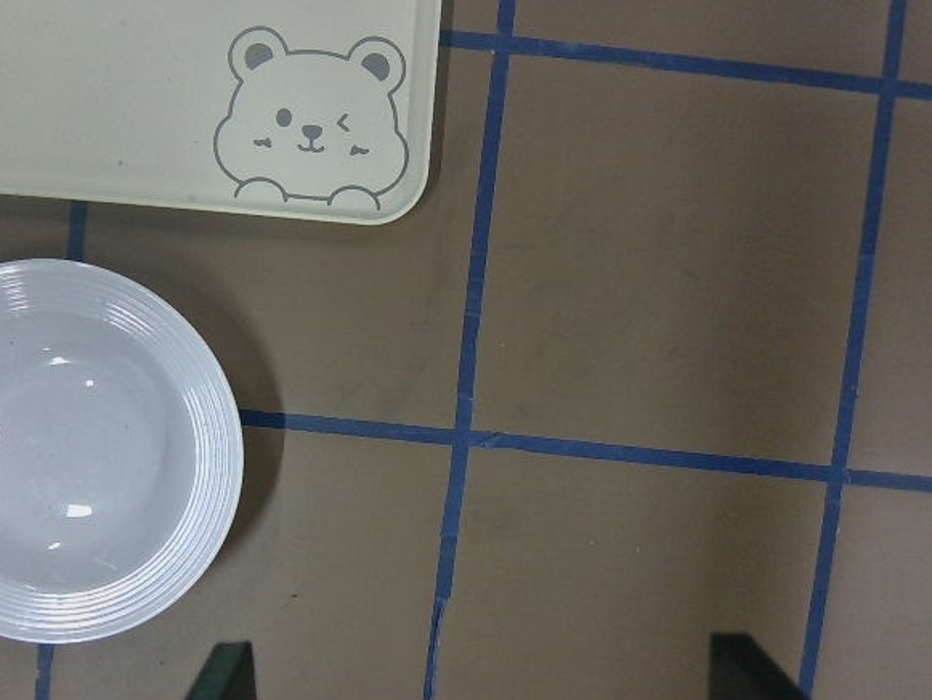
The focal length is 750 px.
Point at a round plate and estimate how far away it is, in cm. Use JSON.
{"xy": [74, 445], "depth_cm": 45.6}
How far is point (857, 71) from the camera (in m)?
0.449
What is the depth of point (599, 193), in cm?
45.4
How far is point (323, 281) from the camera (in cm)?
45.6
